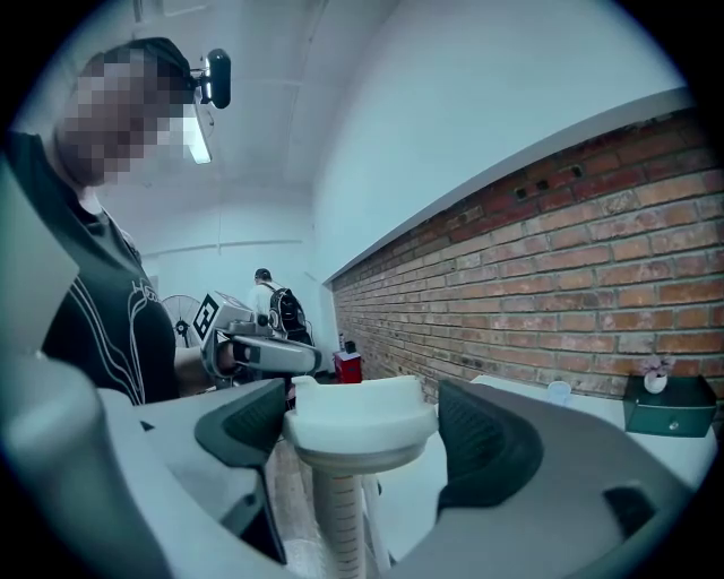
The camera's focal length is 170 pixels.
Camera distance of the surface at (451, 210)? Depth: 24.8 inches.
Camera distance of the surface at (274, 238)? Depth: 89.5 inches.
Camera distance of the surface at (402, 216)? Depth: 28.3 inches.
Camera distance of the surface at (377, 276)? Depth: 49.7 inches.
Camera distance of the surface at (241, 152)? Depth: 60.5 inches.
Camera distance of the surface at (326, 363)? Depth: 94.9 inches.
